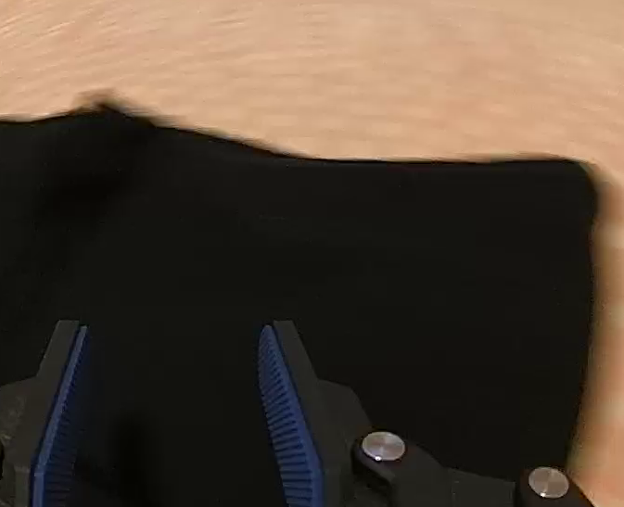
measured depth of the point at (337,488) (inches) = 2.9
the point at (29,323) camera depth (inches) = 6.8
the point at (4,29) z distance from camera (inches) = 15.4
